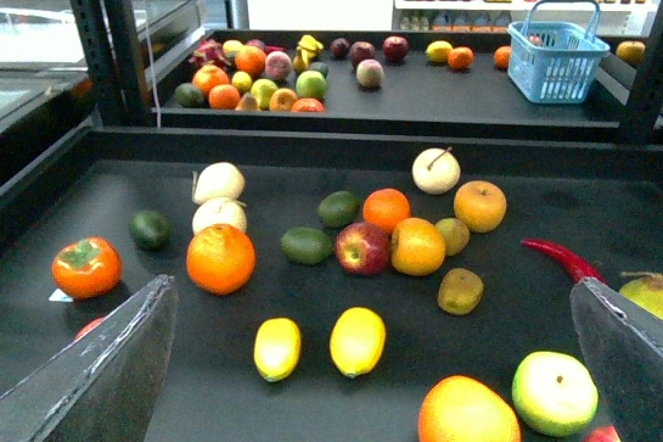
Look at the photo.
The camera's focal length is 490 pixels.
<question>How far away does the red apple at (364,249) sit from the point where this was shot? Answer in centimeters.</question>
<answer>70.8 cm</answer>
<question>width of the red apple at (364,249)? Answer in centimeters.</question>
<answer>8.1 cm</answer>
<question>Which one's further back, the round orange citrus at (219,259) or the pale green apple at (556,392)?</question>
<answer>the round orange citrus</answer>
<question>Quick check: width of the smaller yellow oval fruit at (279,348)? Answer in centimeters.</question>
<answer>5.7 cm</answer>
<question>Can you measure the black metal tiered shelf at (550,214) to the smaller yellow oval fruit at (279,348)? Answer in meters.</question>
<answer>0.579 m</answer>
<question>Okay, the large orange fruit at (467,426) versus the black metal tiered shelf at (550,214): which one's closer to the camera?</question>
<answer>the large orange fruit</answer>
